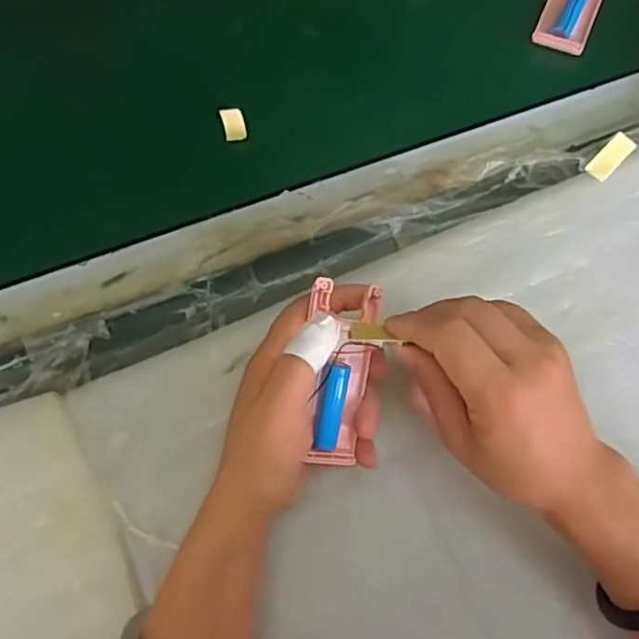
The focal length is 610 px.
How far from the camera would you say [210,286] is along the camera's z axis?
42.7cm

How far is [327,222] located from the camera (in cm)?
42.5

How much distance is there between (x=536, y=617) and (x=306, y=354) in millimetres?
211

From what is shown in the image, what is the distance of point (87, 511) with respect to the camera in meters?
0.382

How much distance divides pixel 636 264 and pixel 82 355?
1.235 feet

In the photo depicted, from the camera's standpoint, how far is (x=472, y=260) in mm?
408

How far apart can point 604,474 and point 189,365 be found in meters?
0.260

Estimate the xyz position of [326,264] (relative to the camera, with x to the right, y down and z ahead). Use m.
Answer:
(0.006, -0.037, 0.421)

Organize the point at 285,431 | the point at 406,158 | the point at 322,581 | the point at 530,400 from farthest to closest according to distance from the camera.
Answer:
the point at 406,158
the point at 322,581
the point at 285,431
the point at 530,400

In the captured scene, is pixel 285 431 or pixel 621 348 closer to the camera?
pixel 285 431

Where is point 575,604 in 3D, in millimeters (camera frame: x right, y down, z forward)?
(152, 169, 345)

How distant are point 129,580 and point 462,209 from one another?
323mm

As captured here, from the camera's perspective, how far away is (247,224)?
1.431 ft

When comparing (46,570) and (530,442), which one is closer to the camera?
(530,442)

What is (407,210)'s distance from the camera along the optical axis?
16.88 inches

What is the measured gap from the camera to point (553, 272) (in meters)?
0.397

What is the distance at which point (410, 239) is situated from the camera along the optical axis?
424 mm

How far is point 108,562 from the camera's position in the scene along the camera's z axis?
1.221ft

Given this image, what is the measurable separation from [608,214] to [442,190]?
11.4 cm

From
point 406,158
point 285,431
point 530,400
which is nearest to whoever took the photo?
point 530,400

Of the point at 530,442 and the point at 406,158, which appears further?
the point at 406,158

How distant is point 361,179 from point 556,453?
0.247 metres

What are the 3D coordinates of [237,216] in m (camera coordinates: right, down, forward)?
(-0.057, -0.072, 0.441)
